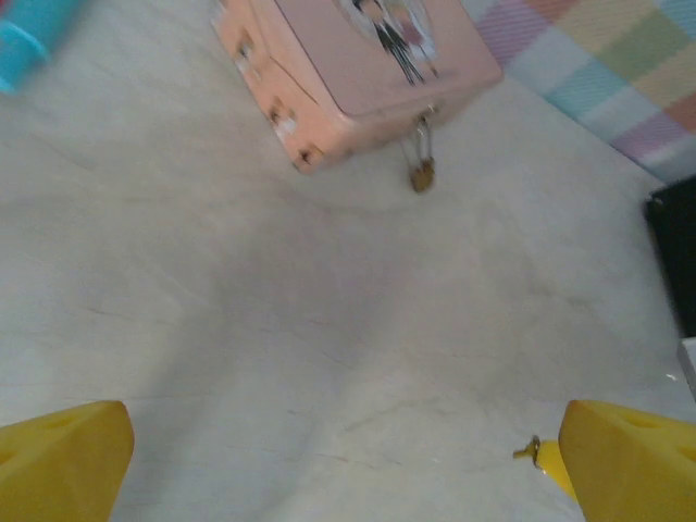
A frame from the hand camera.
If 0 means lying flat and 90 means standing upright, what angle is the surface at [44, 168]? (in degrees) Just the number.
0
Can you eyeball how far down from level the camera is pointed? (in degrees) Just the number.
54
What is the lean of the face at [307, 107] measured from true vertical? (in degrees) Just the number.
3
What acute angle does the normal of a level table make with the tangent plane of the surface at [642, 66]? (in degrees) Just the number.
2
